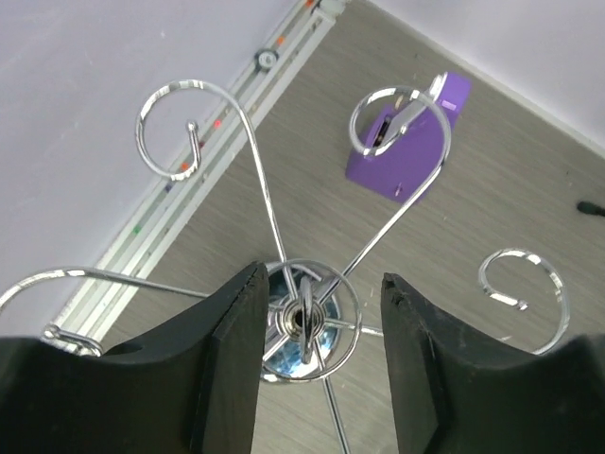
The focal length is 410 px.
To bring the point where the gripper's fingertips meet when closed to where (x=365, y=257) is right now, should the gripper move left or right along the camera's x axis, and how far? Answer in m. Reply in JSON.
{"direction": "right", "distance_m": 0.074}

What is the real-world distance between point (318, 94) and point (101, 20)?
30.9cm

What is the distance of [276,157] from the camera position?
0.55 meters

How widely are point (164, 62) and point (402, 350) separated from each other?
416 millimetres

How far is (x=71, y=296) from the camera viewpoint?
0.52m

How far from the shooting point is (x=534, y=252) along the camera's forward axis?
0.55 metres

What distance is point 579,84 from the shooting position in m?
0.54

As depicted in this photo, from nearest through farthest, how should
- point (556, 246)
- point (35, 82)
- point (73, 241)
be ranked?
1. point (35, 82)
2. point (73, 241)
3. point (556, 246)

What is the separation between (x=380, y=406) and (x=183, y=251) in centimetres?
30.6

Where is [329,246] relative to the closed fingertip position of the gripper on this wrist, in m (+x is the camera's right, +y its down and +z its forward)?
(0.027, 0.006, 0.380)

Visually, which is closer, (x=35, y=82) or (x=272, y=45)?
(x=35, y=82)

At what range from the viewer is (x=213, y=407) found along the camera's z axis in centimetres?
7.9

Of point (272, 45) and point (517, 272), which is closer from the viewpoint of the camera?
point (517, 272)

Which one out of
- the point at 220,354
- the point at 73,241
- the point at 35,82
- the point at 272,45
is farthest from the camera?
the point at 272,45

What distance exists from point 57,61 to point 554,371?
0.36 metres

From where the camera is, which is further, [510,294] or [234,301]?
[510,294]

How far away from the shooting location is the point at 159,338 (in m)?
0.08

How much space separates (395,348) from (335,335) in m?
0.40

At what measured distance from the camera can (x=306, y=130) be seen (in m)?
0.56

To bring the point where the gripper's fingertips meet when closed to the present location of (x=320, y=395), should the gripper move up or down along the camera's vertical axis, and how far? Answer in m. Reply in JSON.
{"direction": "down", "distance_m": 0.184}

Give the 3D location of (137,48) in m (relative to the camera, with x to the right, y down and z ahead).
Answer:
(-0.148, -0.161, 0.378)

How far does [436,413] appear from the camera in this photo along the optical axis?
70 millimetres

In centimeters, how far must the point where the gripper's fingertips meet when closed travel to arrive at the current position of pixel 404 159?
34.7

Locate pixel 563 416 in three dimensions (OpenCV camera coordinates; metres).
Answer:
(0.026, 0.019, 0.038)

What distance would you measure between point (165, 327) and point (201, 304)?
16mm

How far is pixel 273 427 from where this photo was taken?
1.564ft

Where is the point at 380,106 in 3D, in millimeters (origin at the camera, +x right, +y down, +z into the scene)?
(113, -173, 580)
